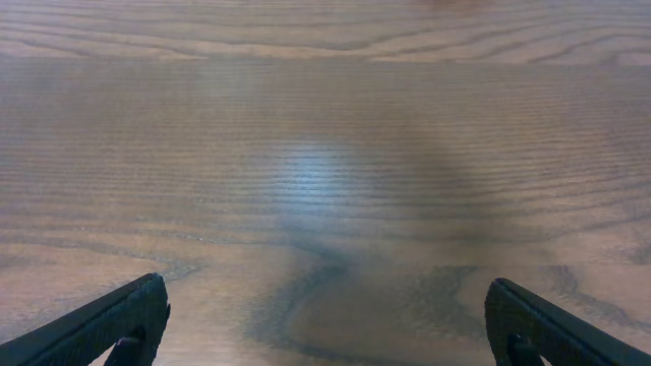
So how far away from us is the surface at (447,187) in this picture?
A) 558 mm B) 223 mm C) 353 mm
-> B
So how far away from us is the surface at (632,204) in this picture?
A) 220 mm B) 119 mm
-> A
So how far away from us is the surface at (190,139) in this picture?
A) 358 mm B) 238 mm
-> B
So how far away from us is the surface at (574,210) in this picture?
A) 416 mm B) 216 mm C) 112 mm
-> B
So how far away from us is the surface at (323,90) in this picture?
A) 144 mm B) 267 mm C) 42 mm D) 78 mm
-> B
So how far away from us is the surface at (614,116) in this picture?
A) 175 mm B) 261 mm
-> B
